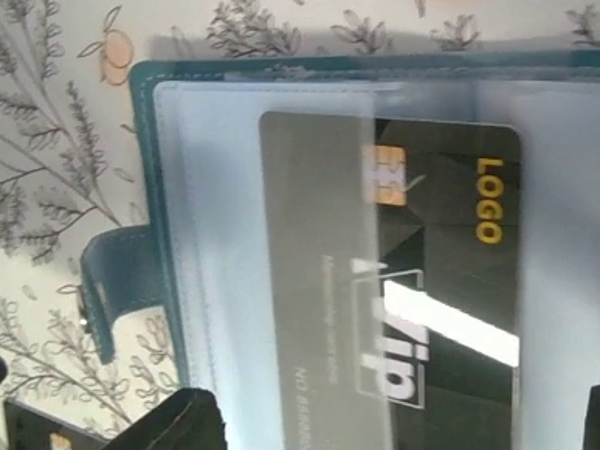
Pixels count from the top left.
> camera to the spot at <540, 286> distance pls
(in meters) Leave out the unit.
0.119
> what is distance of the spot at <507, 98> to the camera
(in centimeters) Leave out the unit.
11.4
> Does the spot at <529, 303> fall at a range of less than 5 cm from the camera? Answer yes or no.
no
